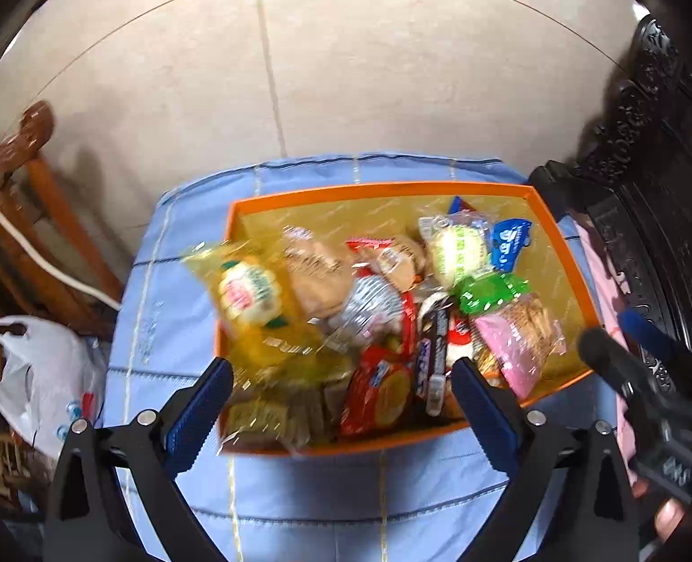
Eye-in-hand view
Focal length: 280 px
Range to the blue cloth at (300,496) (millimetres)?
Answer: I'd say 204mm.
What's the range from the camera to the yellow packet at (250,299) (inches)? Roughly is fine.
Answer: Roughly 5in from the viewpoint.
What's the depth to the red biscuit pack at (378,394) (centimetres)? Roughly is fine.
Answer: I'd estimate 17cm.
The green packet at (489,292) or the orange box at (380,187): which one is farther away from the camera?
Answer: The farther one is the orange box.
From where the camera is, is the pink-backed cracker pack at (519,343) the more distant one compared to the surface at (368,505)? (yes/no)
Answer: no
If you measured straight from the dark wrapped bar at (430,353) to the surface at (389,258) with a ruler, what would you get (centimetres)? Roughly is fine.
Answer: Close to 9cm.
